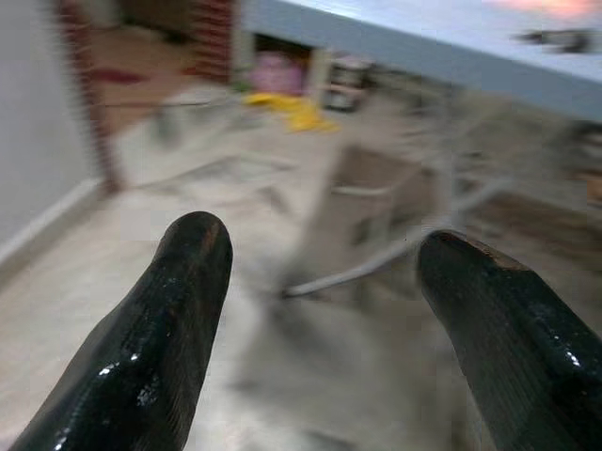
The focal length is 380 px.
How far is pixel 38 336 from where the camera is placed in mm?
838

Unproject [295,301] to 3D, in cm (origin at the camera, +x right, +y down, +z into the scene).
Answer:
(-1.9, 19.9, 98.4)

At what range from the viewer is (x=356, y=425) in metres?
0.82

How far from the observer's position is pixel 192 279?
7.1 centimetres

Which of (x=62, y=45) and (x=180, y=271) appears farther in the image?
(x=62, y=45)

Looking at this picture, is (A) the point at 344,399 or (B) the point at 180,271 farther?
(A) the point at 344,399

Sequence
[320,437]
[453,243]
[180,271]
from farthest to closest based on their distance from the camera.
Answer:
[320,437] > [453,243] > [180,271]

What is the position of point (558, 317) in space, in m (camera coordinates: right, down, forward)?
(0.042, 0.015, 0.062)

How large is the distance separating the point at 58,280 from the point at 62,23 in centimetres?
59.7

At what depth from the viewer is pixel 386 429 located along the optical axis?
82.6 centimetres

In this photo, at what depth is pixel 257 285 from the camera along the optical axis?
39.46 inches

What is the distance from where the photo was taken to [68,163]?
0.97 metres

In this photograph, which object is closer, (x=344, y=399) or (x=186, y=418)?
(x=186, y=418)

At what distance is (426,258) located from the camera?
0.341 feet

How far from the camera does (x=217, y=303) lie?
0.299 ft

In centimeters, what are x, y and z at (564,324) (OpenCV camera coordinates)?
(4.2, 1.6, 6.1)

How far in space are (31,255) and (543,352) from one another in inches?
44.28

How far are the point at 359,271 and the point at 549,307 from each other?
0.89 m

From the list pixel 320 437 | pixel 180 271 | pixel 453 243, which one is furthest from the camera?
pixel 320 437

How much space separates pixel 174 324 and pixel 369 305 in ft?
3.23

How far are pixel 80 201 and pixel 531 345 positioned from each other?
1.18 meters

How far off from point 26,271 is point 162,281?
42.86 inches

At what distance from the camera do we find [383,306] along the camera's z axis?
3.315 ft
